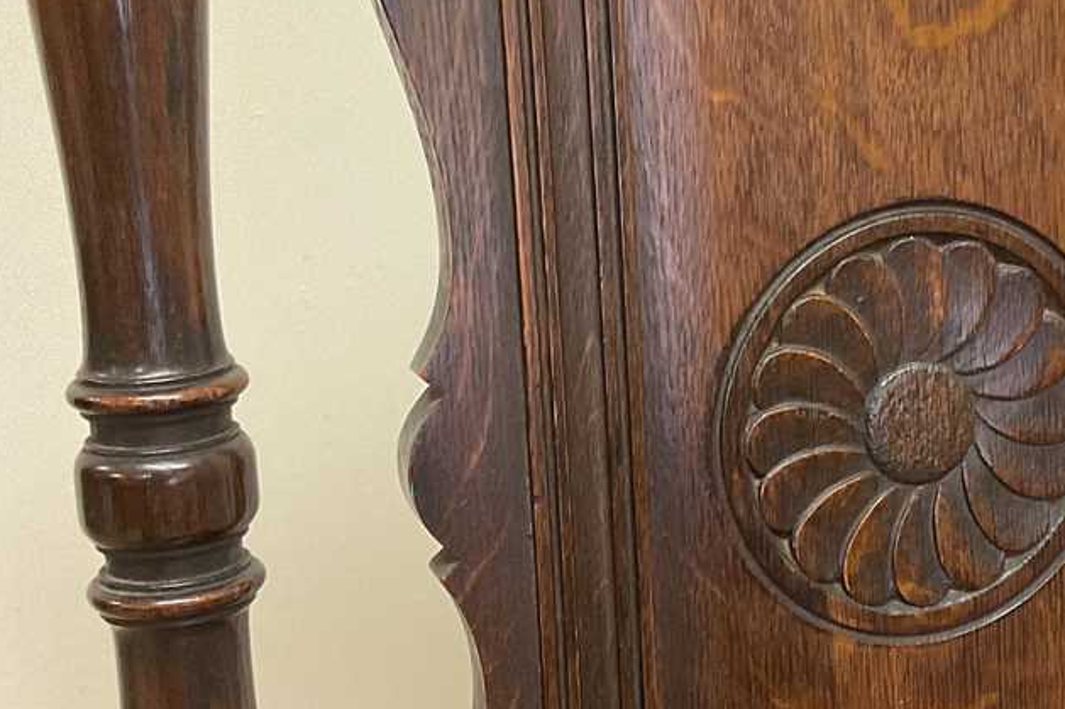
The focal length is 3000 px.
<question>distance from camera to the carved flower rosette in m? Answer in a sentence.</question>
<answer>In this image, the depth of the carved flower rosette is roughly 0.869 meters.</answer>
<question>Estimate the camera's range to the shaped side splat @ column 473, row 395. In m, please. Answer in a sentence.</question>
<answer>From the lens, the shaped side splat @ column 473, row 395 is about 0.826 meters away.</answer>
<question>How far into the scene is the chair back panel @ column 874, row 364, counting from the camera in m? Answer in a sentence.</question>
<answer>The chair back panel @ column 874, row 364 appears at a camera distance of 0.868 meters.</answer>
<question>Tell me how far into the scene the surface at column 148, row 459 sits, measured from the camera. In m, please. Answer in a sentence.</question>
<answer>The surface at column 148, row 459 appears at a camera distance of 0.772 meters.</answer>
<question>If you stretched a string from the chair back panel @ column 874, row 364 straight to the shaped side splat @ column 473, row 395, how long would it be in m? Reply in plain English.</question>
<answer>Straight-line distance, the chair back panel @ column 874, row 364 to the shaped side splat @ column 473, row 395: 0.119 meters.</answer>
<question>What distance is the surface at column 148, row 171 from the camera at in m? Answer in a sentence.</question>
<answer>The distance from the camera to the surface at column 148, row 171 comes out to 0.777 meters.</answer>
